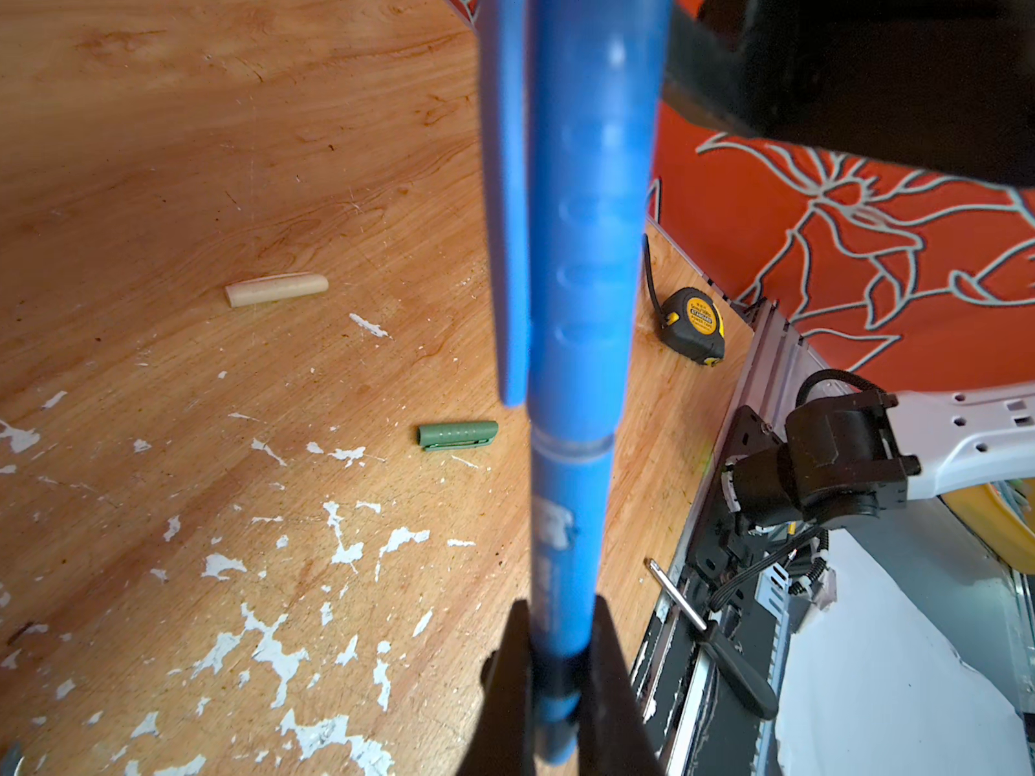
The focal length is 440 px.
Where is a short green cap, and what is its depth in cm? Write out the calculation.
Position in the image: (457, 435)
Edge pixels: (418, 438), (497, 432)
Apparent span = sqrt((497 - 418)^2 + (438 - 432)^2) = 79 px
Actual span: about 5.6 cm
Depth = focal length * actual span / apparent span = 440 * 5.6 / 79 = 31.2 cm
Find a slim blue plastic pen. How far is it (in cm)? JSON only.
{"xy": [566, 550], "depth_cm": 6.3}
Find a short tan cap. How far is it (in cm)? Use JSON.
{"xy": [277, 288], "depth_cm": 28.7}
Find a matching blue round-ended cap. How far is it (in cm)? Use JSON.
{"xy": [594, 201], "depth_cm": 4.1}
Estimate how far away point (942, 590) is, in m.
0.54
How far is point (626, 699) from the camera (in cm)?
6.8
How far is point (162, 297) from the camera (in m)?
0.26
